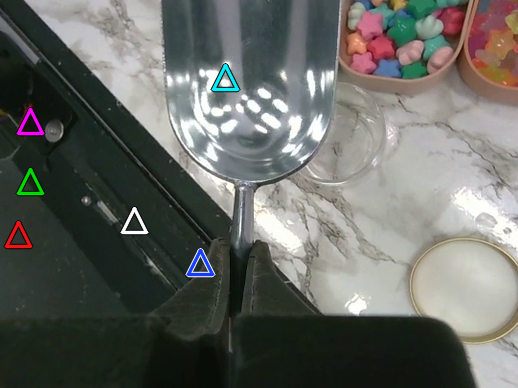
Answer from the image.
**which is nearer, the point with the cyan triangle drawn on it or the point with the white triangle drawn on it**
point with the cyan triangle drawn on it

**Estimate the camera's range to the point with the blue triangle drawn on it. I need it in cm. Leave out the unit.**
40.0

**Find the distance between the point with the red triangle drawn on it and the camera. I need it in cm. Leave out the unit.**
48.9

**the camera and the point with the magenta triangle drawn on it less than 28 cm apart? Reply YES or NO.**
NO.

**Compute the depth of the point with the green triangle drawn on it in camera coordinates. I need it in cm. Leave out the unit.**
48.5

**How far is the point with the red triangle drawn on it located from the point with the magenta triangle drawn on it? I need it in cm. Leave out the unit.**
14.9

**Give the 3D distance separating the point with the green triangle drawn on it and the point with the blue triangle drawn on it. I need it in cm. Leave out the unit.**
26.5

